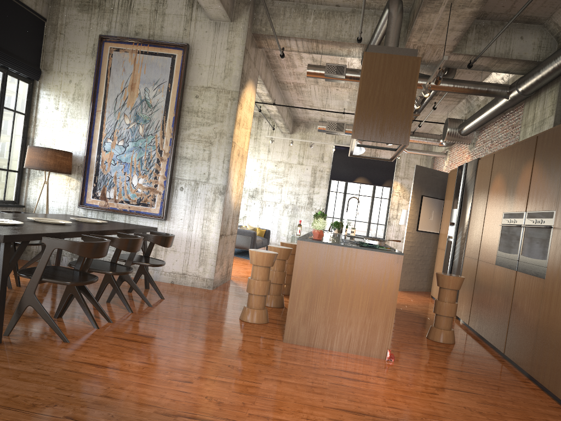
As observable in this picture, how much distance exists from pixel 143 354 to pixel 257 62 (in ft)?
22.1

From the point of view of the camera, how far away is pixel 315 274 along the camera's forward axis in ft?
18.8

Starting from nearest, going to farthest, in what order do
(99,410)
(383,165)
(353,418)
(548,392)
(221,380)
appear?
1. (99,410)
2. (353,418)
3. (221,380)
4. (548,392)
5. (383,165)

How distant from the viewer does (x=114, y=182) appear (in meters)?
8.69

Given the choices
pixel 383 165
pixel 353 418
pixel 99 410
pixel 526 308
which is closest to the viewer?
pixel 99 410

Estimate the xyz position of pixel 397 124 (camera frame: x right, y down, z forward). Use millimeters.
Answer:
(1364, -1183, 5664)

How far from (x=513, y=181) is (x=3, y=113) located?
8.20 metres

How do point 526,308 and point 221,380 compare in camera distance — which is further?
point 526,308

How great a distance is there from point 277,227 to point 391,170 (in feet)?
16.5

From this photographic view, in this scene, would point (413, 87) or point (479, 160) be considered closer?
point (413, 87)

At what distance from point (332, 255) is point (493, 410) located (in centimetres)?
227

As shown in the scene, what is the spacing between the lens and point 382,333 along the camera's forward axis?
5.66m

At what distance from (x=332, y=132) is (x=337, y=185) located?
4532 millimetres

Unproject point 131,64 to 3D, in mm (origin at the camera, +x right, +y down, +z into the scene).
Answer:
(-2652, -2863, 8627)

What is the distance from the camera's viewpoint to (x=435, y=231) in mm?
12516

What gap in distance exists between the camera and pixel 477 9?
6.66m

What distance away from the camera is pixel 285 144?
19602 mm

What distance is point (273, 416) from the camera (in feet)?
12.0

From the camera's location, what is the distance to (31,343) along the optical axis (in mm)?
4544

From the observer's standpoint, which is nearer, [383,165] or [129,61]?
[129,61]

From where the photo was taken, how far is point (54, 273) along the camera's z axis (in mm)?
4981

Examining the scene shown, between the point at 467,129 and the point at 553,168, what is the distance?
6.78 m

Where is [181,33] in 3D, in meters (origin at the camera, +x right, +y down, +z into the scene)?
(-1.76, -3.40, 8.58)
